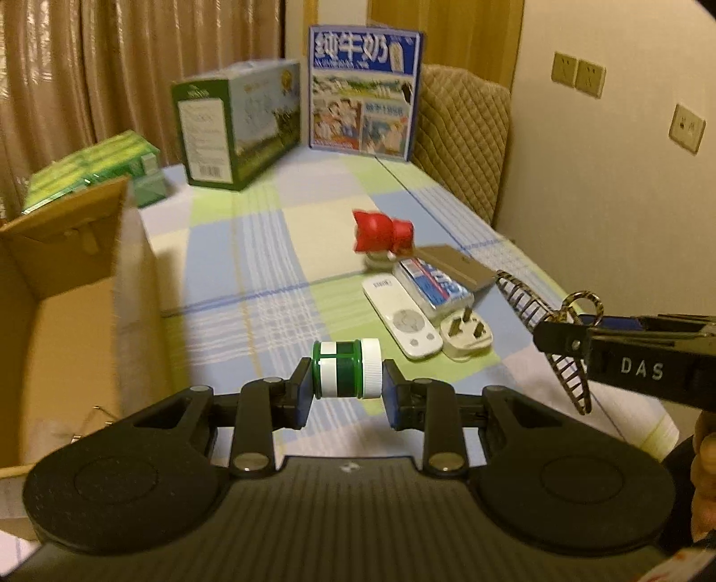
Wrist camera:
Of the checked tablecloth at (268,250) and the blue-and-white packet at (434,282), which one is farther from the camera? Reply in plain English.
My answer is the checked tablecloth.
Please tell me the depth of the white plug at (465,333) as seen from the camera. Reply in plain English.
Estimated at 31.0 cm.
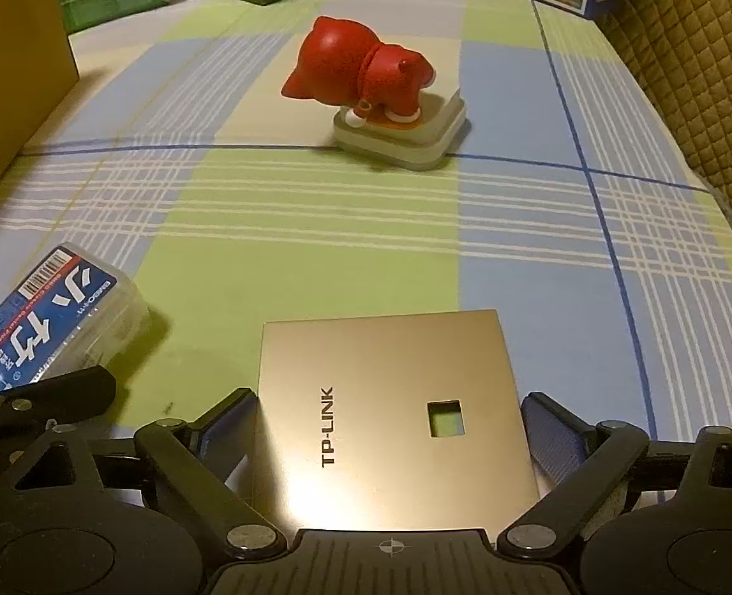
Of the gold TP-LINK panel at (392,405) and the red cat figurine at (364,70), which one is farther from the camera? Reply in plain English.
My answer is the red cat figurine.
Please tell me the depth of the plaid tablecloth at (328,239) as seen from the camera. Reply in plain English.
Estimated at 21.7 cm.
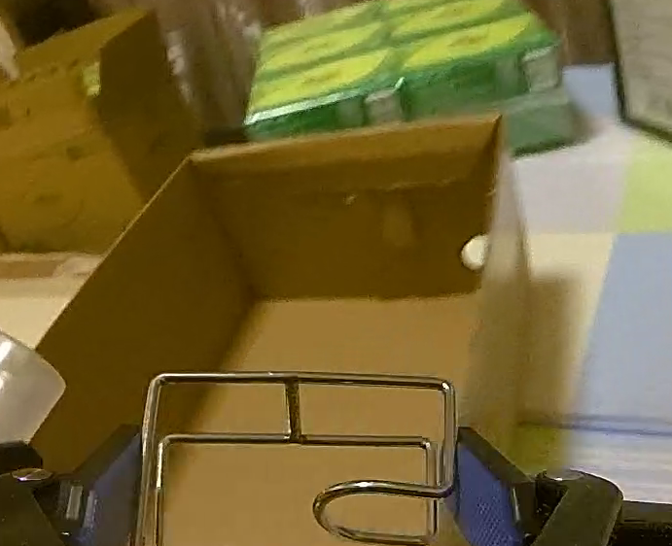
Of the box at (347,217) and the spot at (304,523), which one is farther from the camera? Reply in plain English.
My answer is the box at (347,217).
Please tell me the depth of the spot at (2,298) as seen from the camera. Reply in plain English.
Estimated at 125.8 cm.
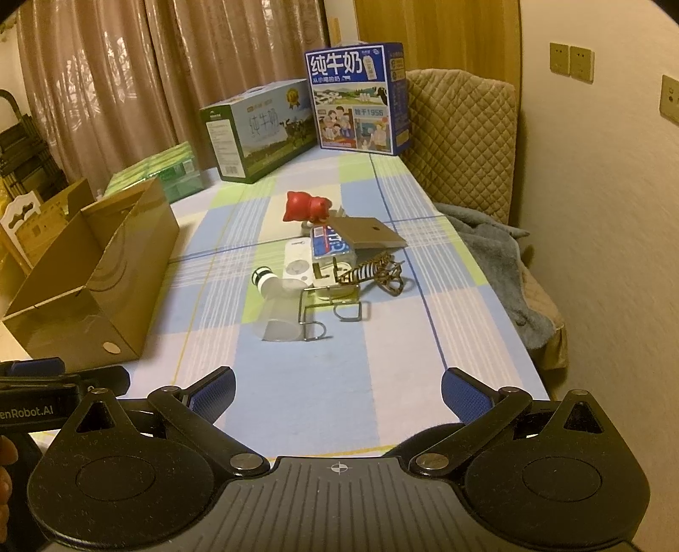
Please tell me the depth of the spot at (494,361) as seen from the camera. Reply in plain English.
Estimated at 29.4 cm.
